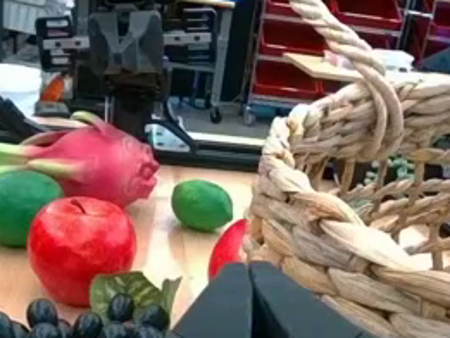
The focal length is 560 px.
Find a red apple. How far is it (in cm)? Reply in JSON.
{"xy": [81, 244], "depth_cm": 38.9}
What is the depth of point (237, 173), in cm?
75.3
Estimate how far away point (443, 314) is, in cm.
10.9
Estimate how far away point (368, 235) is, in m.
0.128
